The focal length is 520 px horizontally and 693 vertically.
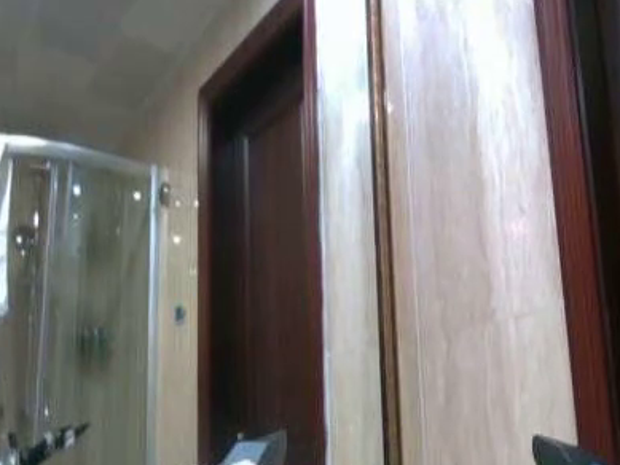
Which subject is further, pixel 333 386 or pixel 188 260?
pixel 188 260

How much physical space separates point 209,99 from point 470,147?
1032 mm

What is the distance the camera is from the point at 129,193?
2131 mm

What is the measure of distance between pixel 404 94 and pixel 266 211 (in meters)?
0.570

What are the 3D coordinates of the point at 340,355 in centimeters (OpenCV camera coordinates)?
(7.2, 21.4, 118.8)

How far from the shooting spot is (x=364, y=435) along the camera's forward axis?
3.571 ft

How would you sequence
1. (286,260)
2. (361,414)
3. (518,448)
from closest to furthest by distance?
(518,448) < (361,414) < (286,260)

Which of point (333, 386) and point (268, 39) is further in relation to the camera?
point (268, 39)

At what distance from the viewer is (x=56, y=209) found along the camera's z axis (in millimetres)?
1909

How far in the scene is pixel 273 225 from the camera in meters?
1.551

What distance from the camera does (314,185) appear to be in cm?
135.1

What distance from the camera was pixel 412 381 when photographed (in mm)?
1034

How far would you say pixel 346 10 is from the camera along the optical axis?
4.298 feet

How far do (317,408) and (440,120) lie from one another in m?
0.580

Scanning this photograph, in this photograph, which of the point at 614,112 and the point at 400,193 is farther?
the point at 400,193

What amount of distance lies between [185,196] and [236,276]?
333mm

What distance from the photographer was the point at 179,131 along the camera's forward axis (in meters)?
1.970

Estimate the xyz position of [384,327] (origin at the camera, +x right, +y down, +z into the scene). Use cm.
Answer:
(14.4, 13.5, 97.0)

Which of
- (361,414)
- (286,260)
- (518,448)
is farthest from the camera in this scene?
(286,260)

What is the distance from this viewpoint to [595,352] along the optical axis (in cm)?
75.0

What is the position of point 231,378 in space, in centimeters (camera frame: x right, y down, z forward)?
(-23.6, 34.1, 164.0)

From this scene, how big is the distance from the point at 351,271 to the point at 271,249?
0.401 m

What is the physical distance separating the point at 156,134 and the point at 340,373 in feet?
4.130
